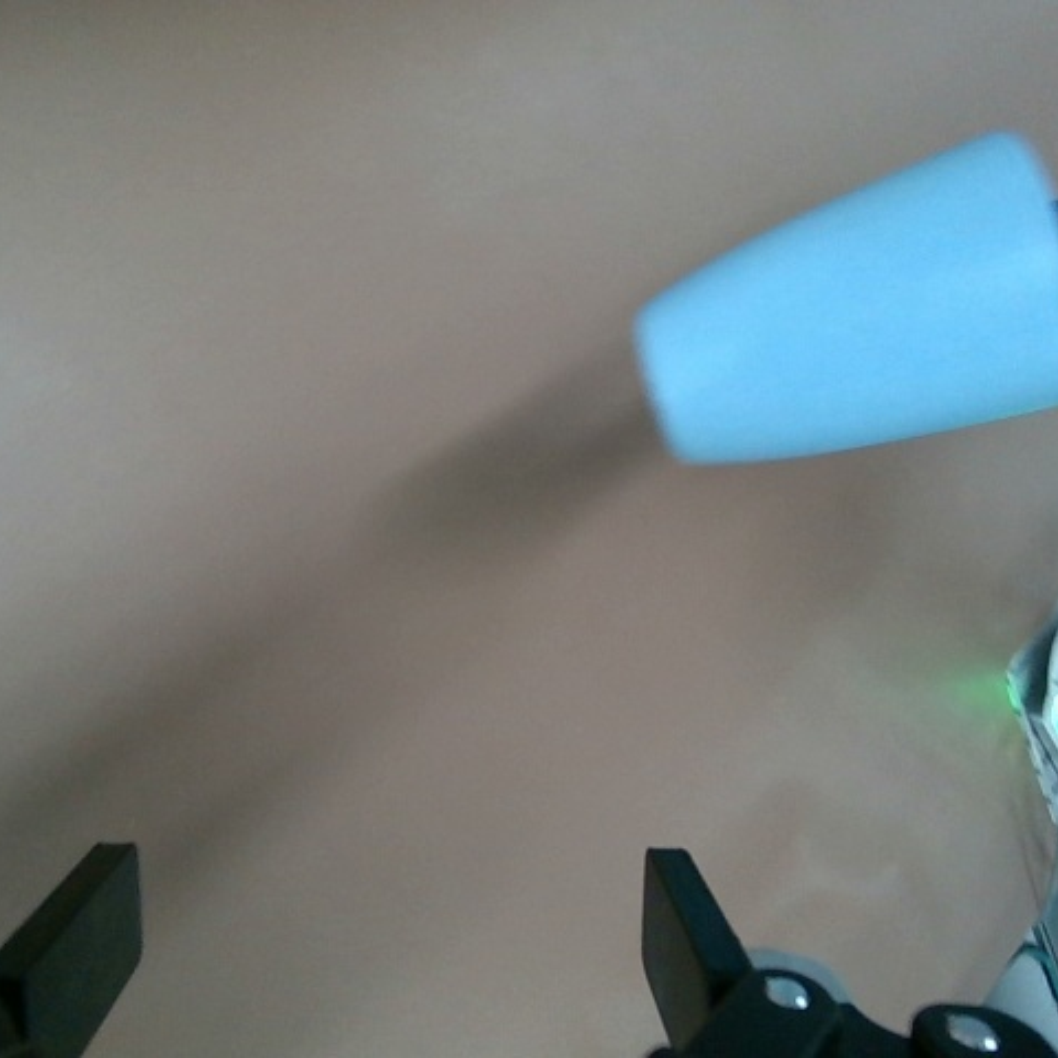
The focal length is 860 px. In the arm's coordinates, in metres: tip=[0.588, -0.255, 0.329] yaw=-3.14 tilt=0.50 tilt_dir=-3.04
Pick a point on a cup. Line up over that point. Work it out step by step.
Cup: pixel (862, 296)
Spot straight below the gripper: (138, 636)
Gap right in the picture ≈ 0.194 m
Gap up in the picture ≈ 0.136 m
Picture right, in the arm's axes = (cos(yaw), sin(yaw)) = (cos(-3.14), sin(-3.14)) = (-1.000, -0.002)
Picture up, in the arm's axes = (-sin(yaw), cos(yaw)) = (0.002, -1.000)
Move = gap right × picture right + gap up × picture up = 0.194 × (-1.000, -0.002) + 0.136 × (0.002, -1.000) = (-0.194, -0.136) m
Target = tip + move = (0.588, -0.255) + (-0.194, -0.136) = (0.394, -0.391) m
Length of the move = √((-0.194)² + (-0.136)²) = 0.237 m
Already lined up (within 0.02 m)? 0.237 ≥ 0.02, so no
